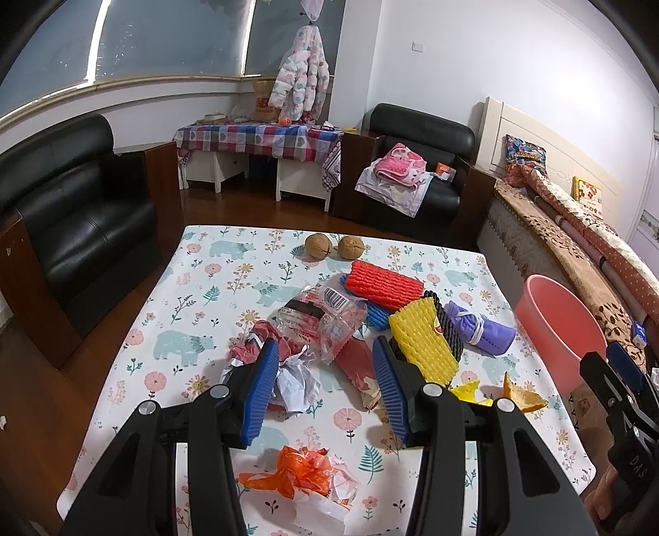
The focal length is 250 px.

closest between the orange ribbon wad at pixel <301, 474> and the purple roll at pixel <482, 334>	The orange ribbon wad
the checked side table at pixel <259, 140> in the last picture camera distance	55.6 inches
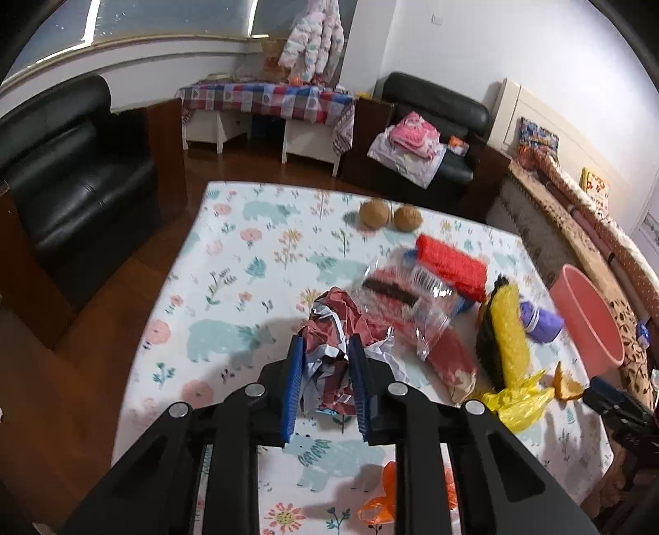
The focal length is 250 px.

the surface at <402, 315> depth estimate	7.5 inches
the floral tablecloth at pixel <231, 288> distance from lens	8.2 inches
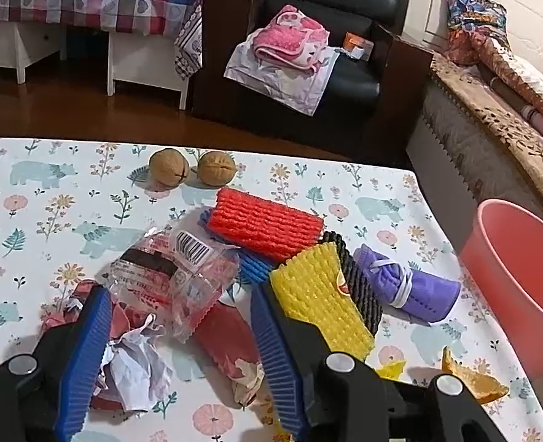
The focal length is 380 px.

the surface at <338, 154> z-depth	61.6 inches
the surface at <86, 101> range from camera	59.2 inches
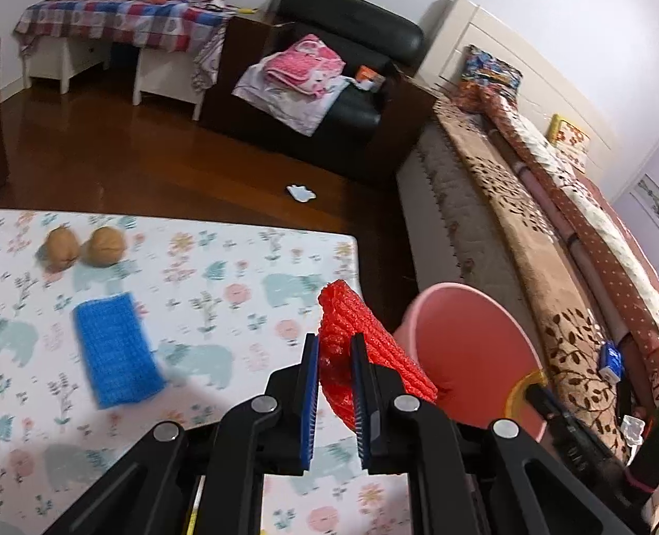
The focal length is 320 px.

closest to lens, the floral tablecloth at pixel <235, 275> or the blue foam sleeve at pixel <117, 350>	The blue foam sleeve
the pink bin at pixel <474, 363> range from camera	16.5 inches
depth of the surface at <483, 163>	36.3 inches
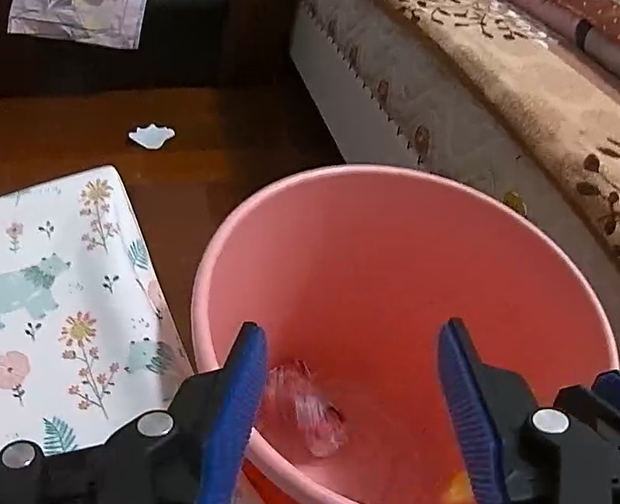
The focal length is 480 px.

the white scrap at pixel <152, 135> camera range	45.5 inches
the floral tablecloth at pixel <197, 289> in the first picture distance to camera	11.1 inches
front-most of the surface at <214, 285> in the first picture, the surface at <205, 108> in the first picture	The surface at <214, 285> in the first picture
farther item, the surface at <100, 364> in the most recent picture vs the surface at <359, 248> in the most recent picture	The surface at <359, 248> in the most recent picture
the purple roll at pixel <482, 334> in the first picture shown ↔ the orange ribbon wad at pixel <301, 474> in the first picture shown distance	9.7 inches
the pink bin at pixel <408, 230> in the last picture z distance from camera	12.7 inches
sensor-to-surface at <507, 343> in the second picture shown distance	6.0 inches
